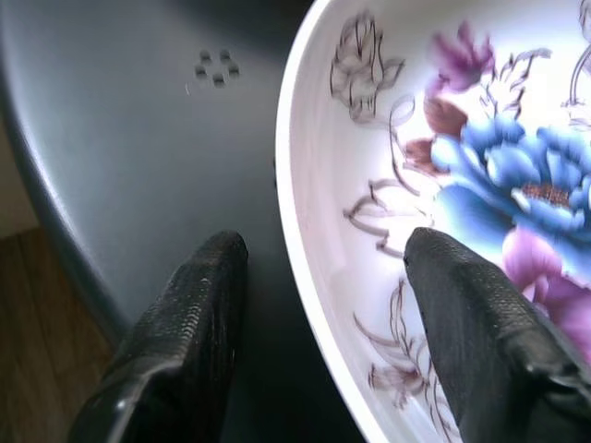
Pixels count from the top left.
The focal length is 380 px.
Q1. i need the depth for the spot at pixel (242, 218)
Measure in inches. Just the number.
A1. 4.5

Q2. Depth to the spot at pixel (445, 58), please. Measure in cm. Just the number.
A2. 12.8

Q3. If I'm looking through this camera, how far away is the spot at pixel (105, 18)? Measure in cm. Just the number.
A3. 14.7

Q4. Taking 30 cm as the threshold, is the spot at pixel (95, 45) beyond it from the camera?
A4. nope

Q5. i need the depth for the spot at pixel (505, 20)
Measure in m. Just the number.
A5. 0.128

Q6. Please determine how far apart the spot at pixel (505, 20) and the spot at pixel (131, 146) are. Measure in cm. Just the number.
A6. 13.3

